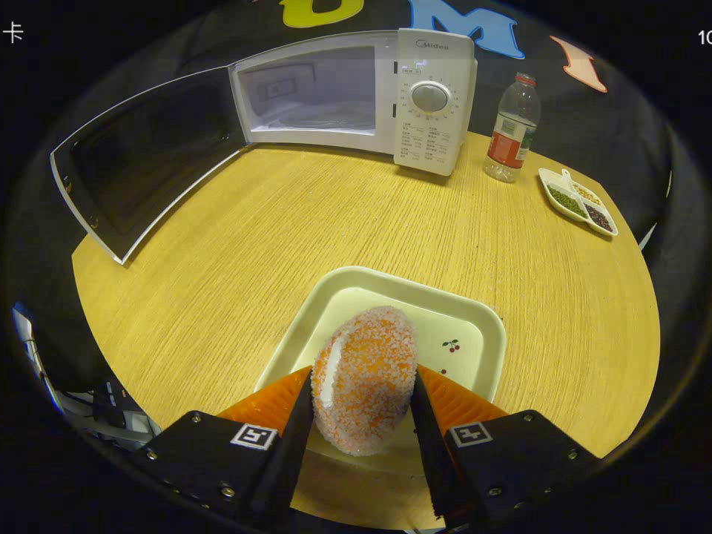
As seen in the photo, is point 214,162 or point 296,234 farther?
point 214,162

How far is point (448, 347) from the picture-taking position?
155mm

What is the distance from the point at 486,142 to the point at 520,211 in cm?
28.4

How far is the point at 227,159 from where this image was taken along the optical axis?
34.9cm

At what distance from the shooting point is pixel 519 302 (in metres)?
0.172

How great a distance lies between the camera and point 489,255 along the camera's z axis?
207mm

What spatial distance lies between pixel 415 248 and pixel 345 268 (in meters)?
0.072

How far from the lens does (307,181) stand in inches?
11.68

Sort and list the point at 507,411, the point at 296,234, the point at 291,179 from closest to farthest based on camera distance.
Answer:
1. the point at 507,411
2. the point at 296,234
3. the point at 291,179

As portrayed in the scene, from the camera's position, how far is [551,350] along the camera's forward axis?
14.0 cm

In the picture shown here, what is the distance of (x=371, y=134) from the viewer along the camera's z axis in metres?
0.294

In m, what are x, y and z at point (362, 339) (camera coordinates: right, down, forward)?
(0.003, 0.042, 0.116)

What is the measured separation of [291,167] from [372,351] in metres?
0.327

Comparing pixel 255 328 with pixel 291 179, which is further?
pixel 291 179

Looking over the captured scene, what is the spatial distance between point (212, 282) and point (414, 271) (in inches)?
7.61

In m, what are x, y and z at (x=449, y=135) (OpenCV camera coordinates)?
(0.105, -0.172, 0.216)

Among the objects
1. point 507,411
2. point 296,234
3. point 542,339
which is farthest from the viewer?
point 296,234

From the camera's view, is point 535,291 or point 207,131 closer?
point 535,291

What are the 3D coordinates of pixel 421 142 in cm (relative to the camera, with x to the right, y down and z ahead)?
(7.8, -17.1, 24.0)

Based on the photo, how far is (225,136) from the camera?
12.75 inches

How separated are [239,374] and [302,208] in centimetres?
20.4

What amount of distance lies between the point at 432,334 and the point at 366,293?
6.5 centimetres

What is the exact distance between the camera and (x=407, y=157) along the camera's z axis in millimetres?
268
